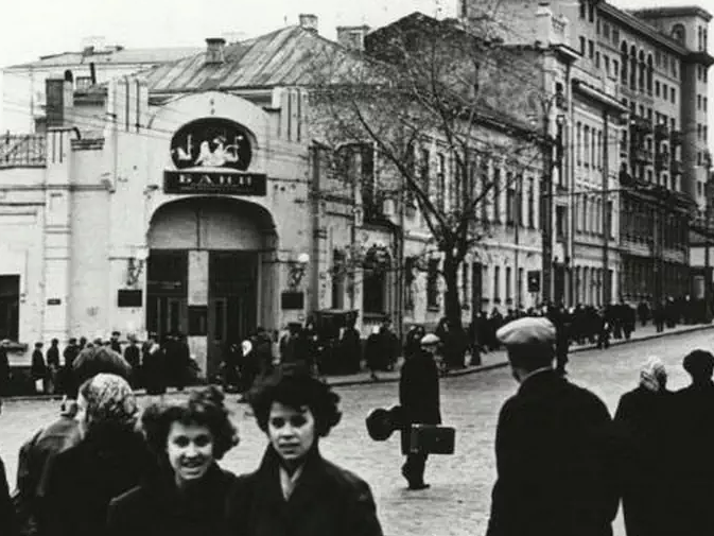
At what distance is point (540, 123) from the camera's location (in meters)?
39.0

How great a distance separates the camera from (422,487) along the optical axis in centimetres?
1822

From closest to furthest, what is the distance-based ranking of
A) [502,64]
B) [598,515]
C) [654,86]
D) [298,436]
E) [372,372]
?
[298,436] → [598,515] → [654,86] → [372,372] → [502,64]

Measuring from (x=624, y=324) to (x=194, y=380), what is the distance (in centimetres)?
1270

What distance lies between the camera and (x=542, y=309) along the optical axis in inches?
1280

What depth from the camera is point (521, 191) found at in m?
39.1

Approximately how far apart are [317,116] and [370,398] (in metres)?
13.6

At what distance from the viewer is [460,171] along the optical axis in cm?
4209

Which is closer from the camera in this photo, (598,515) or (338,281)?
(598,515)

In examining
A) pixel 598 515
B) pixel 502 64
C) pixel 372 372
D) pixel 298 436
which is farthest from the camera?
pixel 502 64

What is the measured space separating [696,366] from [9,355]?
29.4 meters

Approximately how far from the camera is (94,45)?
33.7 metres

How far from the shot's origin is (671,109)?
70.5 feet

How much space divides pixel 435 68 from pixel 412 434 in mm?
26693

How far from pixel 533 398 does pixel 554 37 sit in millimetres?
22054

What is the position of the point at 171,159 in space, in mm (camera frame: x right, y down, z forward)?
(-4488, -2619, 41745)

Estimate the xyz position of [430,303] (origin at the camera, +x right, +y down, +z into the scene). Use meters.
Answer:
(1.79, 0.85, 42.02)

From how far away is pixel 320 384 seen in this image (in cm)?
573

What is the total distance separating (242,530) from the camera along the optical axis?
5.49 meters

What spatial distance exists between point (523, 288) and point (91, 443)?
108 feet

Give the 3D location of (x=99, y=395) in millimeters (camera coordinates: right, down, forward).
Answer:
(-978, 483, 6574)

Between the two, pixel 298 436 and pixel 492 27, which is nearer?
pixel 298 436

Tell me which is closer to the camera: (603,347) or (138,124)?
(603,347)
